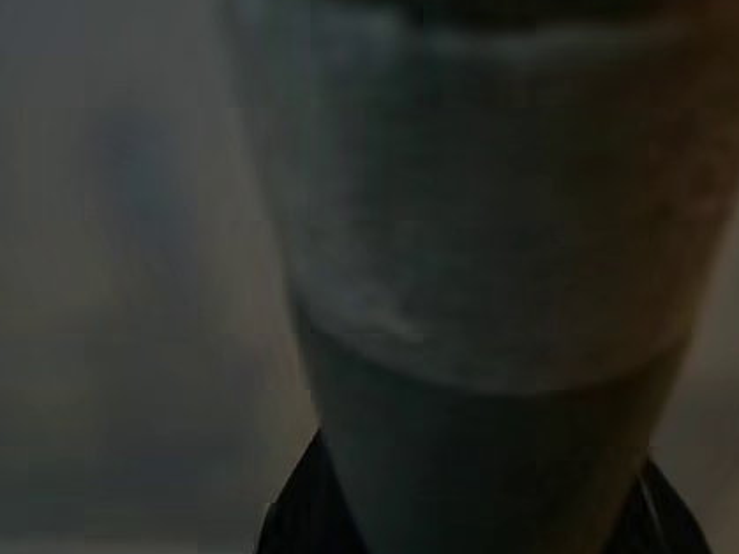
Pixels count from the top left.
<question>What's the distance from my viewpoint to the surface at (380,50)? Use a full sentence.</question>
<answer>The surface at (380,50) has a depth from the camera of 66 millimetres.</answer>
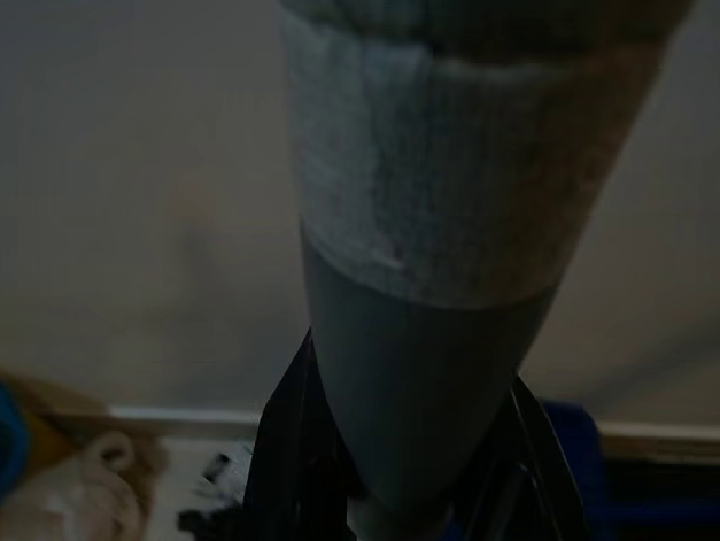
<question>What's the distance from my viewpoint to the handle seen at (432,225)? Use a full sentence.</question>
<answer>The handle seen at (432,225) has a depth from the camera of 49 millimetres.</answer>
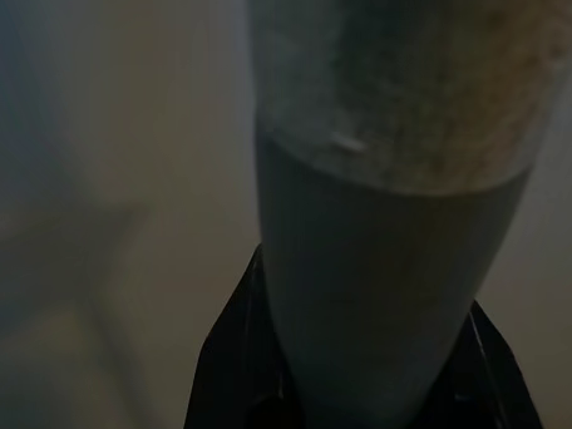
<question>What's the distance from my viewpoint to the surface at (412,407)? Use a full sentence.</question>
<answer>The surface at (412,407) has a depth from the camera of 69 millimetres.</answer>
